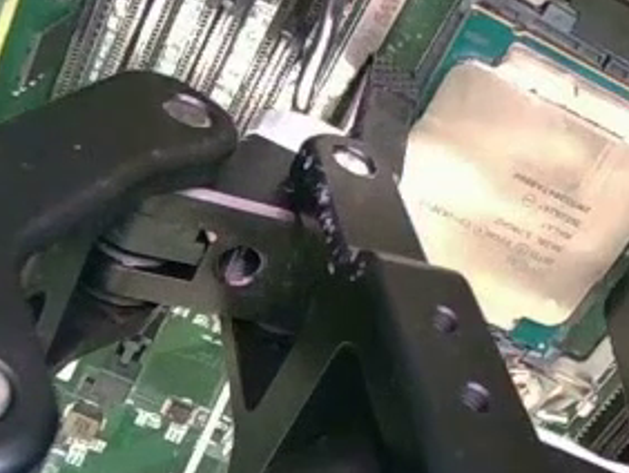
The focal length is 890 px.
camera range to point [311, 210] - 10.9 centimeters
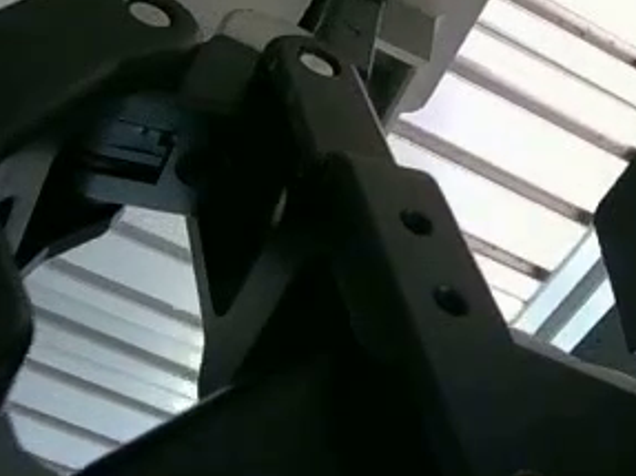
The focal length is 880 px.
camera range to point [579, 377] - 8.8 centimeters
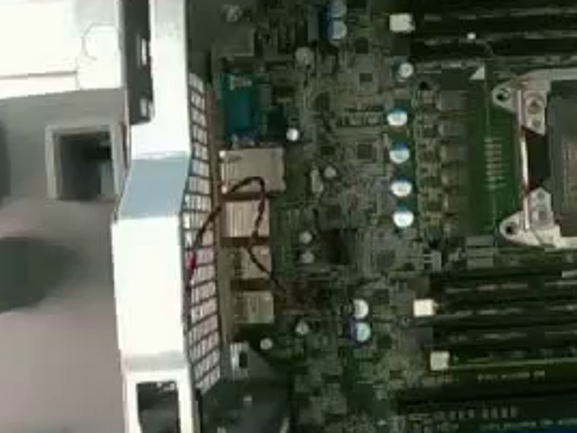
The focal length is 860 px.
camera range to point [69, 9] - 39.0 centimeters
